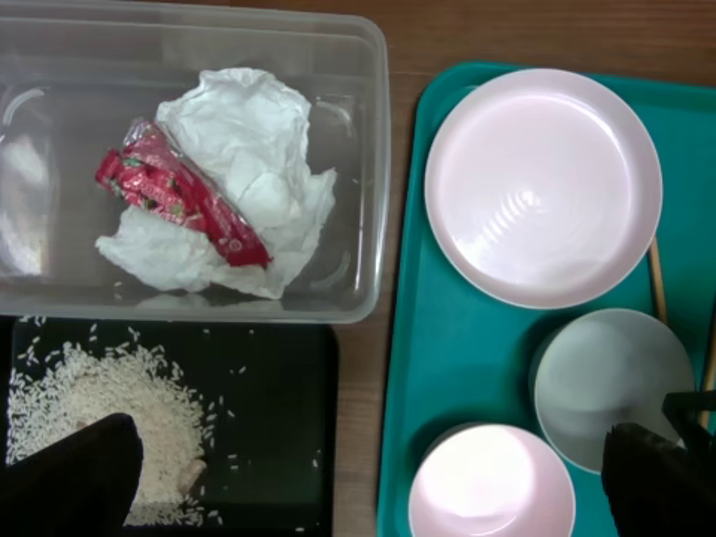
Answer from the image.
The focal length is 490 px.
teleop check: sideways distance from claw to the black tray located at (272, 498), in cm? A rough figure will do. Left 8cm.
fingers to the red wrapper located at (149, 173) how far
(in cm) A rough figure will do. Approximately 32cm.
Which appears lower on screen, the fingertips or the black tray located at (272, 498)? The black tray located at (272, 498).
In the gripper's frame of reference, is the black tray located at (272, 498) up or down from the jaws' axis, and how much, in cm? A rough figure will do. Down 26cm.
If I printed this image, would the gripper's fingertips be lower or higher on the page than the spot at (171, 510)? Higher.
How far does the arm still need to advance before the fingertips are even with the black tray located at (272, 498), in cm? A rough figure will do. Approximately 19cm.
